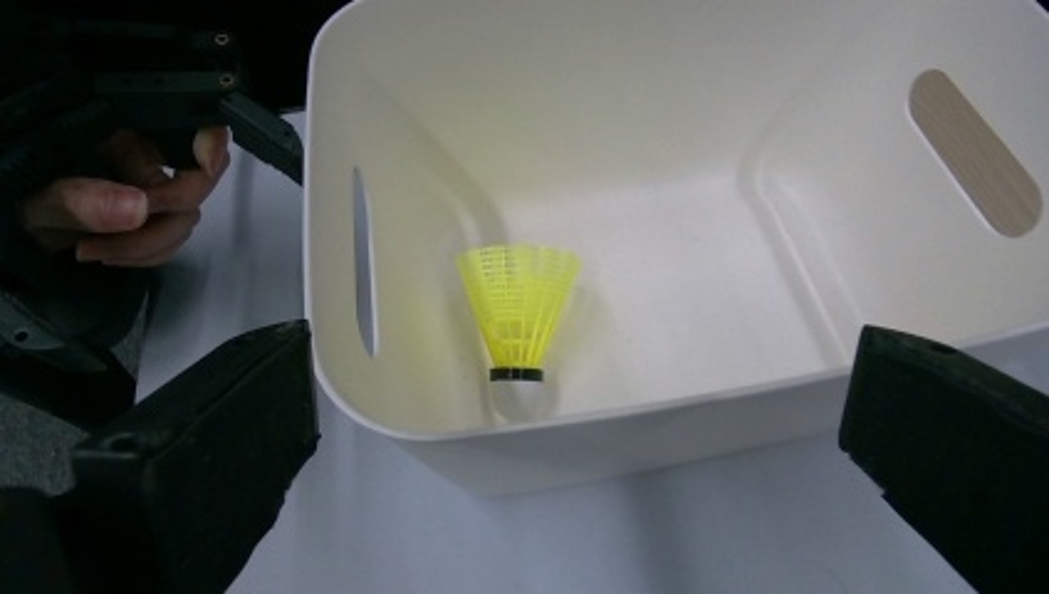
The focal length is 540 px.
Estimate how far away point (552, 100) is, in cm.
27.9
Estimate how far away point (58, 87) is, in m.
0.187
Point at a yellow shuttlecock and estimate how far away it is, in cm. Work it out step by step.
Position in the image: (518, 275)
Edge pixels: (519, 246), (519, 379)
Size in pixels = 379 - 246 = 133 px
Real size ~ 6.3 cm
Depth = focal length * real size / size in pixels = 540 * 6.3 / 133 = 25.6 cm
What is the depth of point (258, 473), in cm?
6.6
